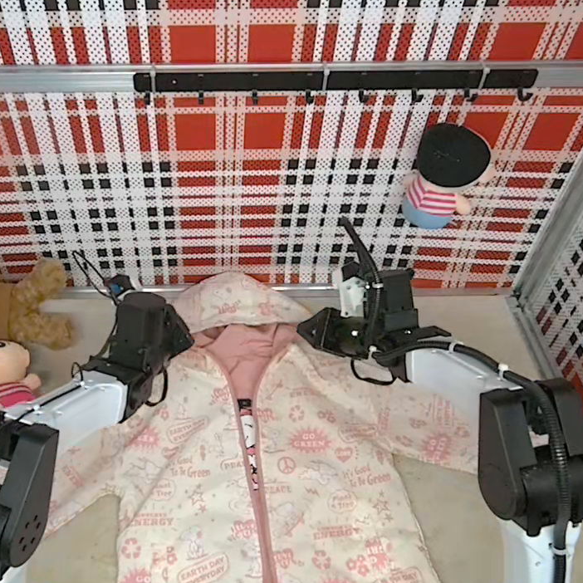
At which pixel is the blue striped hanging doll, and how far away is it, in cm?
(450, 157), 94.0 cm
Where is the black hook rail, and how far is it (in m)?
(254, 83), 0.904 m
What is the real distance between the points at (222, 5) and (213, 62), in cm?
8.2
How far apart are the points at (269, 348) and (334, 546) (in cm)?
38.0
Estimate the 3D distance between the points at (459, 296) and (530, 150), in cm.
31.4
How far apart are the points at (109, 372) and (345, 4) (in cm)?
60.9
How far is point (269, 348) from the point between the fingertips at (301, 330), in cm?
11.3
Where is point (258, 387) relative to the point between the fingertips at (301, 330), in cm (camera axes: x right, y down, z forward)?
-6.9, 9.9, 4.1
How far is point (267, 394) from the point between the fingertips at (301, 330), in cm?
13.1
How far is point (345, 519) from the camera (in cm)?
92.6
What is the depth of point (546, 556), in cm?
59.7
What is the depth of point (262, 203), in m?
1.135
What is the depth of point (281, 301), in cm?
118.2
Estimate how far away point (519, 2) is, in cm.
85.1
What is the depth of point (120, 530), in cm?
90.3
